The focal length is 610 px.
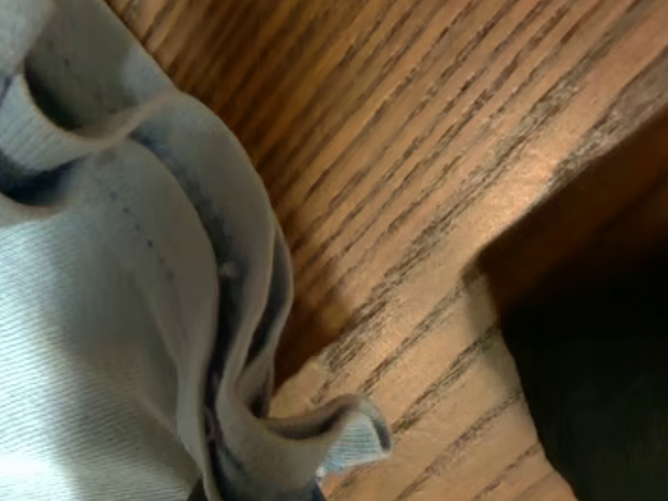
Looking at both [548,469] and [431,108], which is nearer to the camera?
[431,108]

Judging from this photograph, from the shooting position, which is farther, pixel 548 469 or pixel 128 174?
pixel 548 469

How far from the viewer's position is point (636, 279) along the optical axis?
9.6 cm

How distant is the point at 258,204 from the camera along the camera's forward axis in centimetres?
8.4

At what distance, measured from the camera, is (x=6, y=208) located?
79 millimetres

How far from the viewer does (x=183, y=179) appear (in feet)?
0.271

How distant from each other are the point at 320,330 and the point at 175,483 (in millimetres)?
35

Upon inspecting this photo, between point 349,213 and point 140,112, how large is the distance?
0.110ft

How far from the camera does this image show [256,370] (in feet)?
0.300

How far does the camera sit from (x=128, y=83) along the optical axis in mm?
77

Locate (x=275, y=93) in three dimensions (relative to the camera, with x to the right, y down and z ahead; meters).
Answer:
(-0.008, -0.021, 0.083)

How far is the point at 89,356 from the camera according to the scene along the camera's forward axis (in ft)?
0.290

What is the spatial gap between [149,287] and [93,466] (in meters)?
0.034

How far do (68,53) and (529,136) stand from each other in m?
0.063

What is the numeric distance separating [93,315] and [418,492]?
0.234ft

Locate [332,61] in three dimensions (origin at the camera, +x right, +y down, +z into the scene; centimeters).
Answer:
(0.0, -2.5, 8.2)

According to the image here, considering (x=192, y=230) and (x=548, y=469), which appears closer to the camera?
(x=192, y=230)

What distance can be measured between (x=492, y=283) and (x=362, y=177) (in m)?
0.027

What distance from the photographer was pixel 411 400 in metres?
0.109

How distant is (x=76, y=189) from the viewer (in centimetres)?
8.0

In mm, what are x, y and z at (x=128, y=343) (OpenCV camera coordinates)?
(-31, 14, 89)
